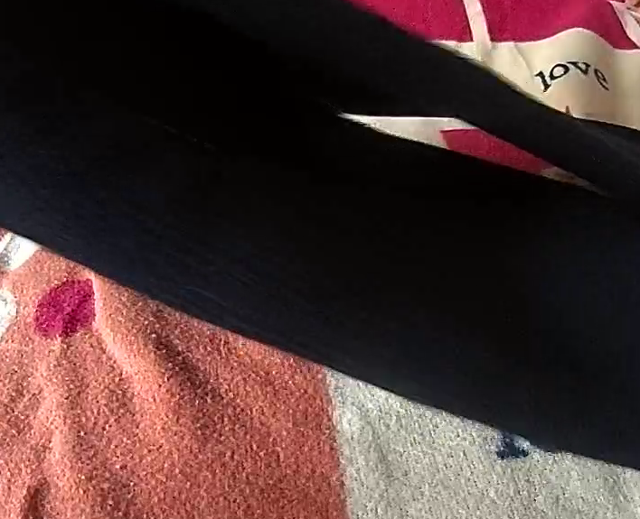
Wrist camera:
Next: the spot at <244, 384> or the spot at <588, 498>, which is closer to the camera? spot at <588, 498>
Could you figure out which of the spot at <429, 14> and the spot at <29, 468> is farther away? spot at <429, 14>
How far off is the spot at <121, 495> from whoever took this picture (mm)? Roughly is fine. 116
